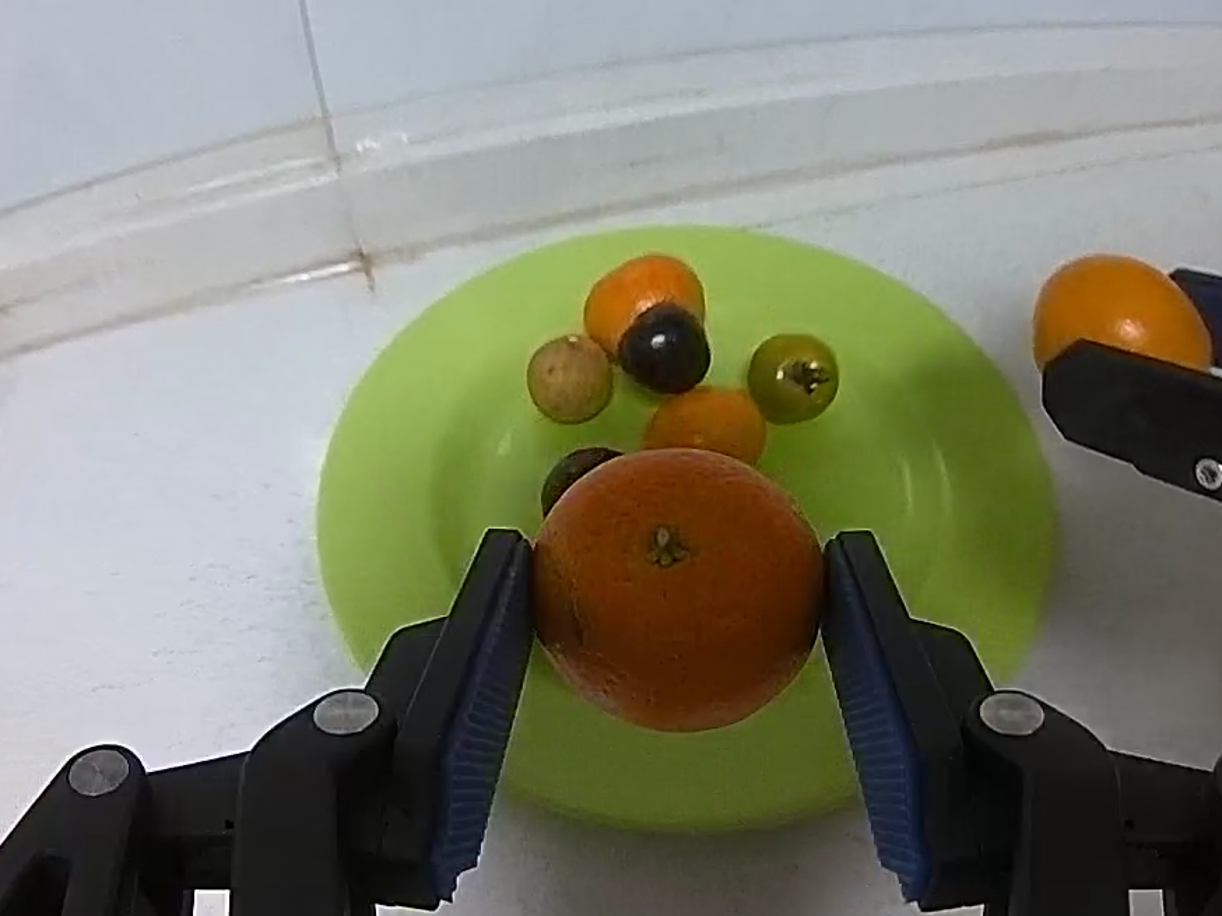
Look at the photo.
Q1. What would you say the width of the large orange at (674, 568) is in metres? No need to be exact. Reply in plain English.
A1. It's about 0.04 m across.

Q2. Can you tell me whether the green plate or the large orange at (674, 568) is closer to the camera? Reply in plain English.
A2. The large orange is closest.

